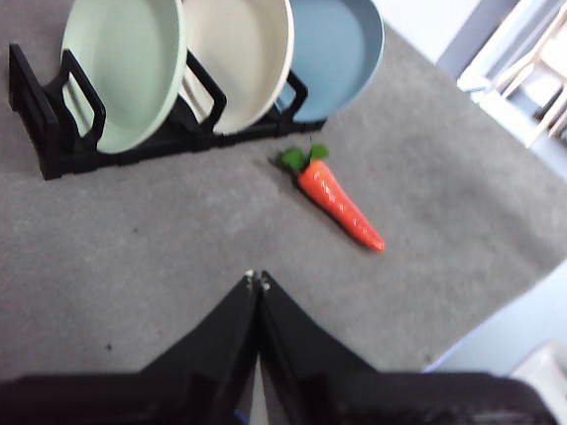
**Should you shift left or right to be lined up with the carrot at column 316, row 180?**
Right.

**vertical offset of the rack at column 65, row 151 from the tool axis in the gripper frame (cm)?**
4.7 cm down.

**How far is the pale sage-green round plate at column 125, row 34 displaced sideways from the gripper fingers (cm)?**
14.3 cm to the left.

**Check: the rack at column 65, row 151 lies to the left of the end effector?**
Yes.

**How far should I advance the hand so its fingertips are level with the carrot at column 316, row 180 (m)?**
0.398 m.

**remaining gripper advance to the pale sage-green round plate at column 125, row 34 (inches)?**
16.0 in.

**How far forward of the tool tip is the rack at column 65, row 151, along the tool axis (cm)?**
33.5 cm.

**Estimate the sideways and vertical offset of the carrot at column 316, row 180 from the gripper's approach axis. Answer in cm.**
7.2 cm to the right, 10.1 cm down.

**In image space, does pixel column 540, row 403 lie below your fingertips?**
Yes.

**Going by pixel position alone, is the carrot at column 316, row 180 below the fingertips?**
No.

